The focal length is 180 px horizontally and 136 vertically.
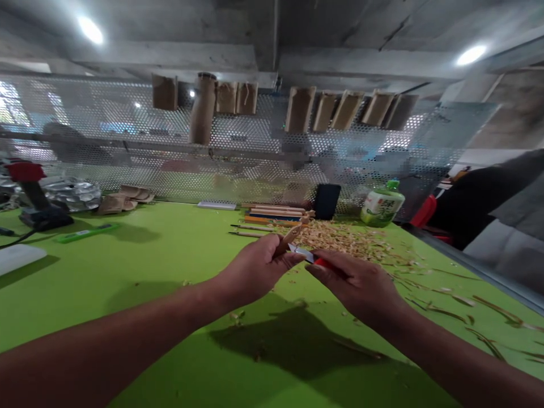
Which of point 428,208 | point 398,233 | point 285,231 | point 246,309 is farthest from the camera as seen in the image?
point 428,208

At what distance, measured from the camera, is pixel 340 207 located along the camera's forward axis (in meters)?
0.832

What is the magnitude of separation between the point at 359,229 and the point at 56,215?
0.906m

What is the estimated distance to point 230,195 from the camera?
83.9cm

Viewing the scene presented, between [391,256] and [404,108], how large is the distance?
55.4 cm

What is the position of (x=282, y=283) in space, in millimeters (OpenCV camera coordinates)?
(19, 204, 349)

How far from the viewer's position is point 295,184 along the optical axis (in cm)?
71.0

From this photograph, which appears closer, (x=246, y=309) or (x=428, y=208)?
(x=246, y=309)

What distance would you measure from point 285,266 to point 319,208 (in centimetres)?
50.4

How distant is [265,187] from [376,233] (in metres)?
0.494

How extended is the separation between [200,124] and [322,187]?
19.08 inches

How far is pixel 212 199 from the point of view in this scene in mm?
734

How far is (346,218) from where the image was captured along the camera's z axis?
0.735 m

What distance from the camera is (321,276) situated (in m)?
0.235

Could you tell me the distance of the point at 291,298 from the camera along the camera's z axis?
312 mm

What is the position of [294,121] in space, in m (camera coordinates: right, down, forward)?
(0.063, -0.326, 0.560)

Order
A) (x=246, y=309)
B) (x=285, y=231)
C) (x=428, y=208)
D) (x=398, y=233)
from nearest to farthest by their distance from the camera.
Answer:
(x=246, y=309), (x=285, y=231), (x=398, y=233), (x=428, y=208)

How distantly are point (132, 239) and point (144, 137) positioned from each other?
9.163 meters

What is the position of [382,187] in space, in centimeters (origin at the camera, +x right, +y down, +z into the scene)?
(38.9, -7.9, 70.9)

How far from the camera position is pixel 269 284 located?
21.2 centimetres

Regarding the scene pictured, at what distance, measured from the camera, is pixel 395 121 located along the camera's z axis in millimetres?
597

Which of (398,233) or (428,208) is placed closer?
(398,233)

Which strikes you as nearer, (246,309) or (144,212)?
(246,309)
